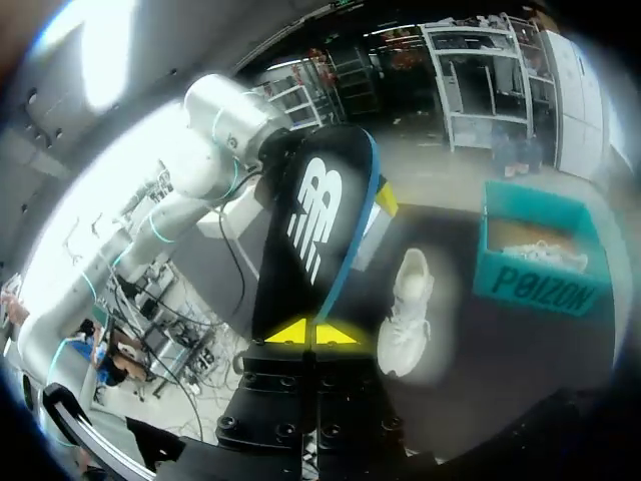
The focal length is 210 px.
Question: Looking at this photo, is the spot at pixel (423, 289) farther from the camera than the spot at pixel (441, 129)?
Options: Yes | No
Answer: No

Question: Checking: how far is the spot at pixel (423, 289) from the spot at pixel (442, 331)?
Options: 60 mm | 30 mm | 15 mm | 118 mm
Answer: 118 mm

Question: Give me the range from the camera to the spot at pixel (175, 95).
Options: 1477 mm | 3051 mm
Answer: 3051 mm

